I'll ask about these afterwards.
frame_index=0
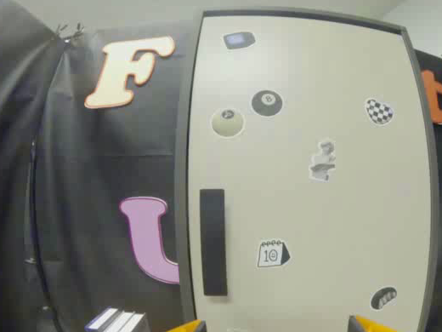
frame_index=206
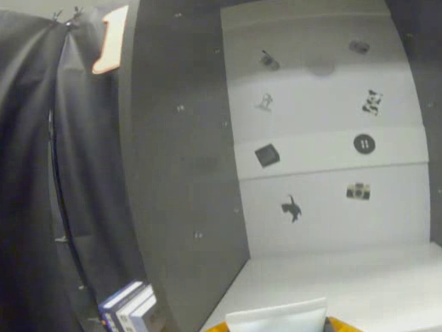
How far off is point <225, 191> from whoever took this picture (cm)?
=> approximately 43cm
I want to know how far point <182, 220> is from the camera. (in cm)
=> approximately 29cm
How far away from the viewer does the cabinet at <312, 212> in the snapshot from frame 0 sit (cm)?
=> approximately 34cm
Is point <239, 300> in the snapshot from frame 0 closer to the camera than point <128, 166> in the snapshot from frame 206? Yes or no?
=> no
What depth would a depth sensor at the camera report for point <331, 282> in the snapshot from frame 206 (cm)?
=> approximately 32cm
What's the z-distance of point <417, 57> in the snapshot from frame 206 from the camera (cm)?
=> approximately 37cm
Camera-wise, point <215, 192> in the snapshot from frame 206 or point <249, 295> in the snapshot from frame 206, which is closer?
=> point <249, 295> in the snapshot from frame 206
